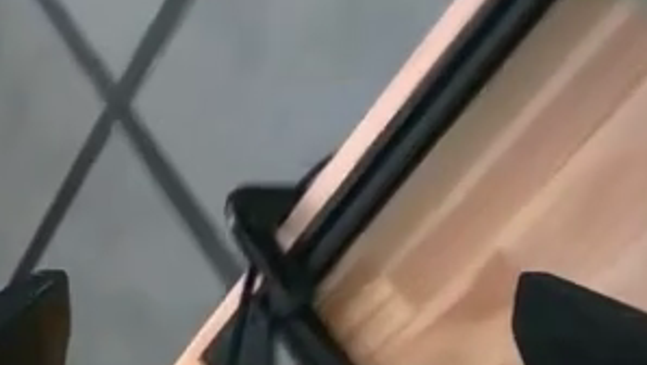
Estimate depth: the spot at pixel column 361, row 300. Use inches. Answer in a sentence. The camera sees the spot at pixel column 361, row 300 at a depth of 15.6 inches.
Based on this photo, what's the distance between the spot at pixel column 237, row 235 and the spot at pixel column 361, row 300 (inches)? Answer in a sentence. From the spot at pixel column 237, row 235 to the spot at pixel column 361, row 300 it is 3.1 inches.
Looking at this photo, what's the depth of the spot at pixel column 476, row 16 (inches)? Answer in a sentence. Measured from the camera, the spot at pixel column 476, row 16 is 14.0 inches away.
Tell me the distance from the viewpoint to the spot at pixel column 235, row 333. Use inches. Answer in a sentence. The distance from the camera to the spot at pixel column 235, row 333 is 16.3 inches.
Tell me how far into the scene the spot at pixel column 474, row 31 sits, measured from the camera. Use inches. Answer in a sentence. The spot at pixel column 474, row 31 sits 14.0 inches from the camera.
